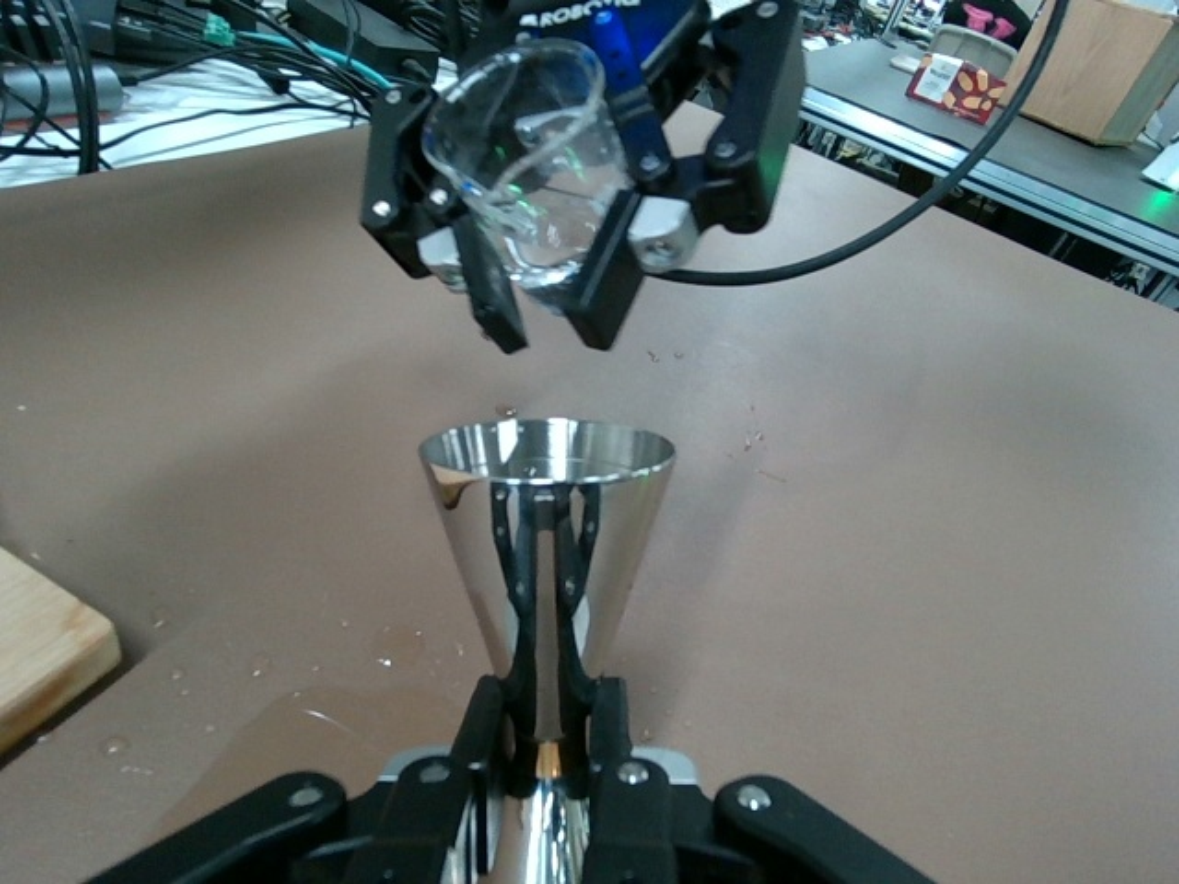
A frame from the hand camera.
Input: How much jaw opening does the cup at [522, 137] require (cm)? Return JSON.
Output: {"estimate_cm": 4.4}
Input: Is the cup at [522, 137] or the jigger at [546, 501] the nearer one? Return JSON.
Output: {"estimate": "jigger"}
